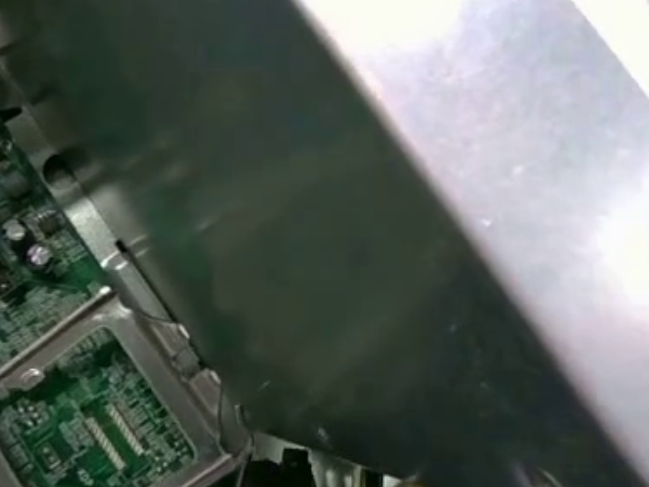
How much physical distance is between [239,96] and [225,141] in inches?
0.42

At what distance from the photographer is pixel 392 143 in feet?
0.158

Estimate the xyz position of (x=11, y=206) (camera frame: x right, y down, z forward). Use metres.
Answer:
(-0.081, -0.010, 0.169)

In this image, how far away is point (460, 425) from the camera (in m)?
0.067

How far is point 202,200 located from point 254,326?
27 mm

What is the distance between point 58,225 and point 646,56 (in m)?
0.150

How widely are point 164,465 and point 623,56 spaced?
149 millimetres

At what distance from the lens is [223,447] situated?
0.175 meters

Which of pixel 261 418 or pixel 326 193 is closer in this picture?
pixel 326 193

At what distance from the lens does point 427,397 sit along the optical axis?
0.070 metres

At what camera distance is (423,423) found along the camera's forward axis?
7.5cm

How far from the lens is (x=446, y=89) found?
4.9 cm

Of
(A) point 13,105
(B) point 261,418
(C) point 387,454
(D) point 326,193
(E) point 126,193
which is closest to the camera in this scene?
(D) point 326,193

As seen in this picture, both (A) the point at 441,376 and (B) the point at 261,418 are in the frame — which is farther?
(B) the point at 261,418

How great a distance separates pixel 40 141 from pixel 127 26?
119mm

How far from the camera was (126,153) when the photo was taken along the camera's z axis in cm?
11.7

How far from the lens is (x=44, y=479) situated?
161 mm

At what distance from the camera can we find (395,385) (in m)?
0.075

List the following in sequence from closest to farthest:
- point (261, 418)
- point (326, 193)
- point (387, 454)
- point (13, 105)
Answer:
point (326, 193)
point (387, 454)
point (261, 418)
point (13, 105)

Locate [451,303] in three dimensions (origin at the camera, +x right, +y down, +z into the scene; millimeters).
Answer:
(10, 5, 55)

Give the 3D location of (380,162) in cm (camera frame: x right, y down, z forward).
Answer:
(0.4, -0.6, 5.1)

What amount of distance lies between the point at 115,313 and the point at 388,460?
0.101 meters

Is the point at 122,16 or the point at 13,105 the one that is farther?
the point at 13,105
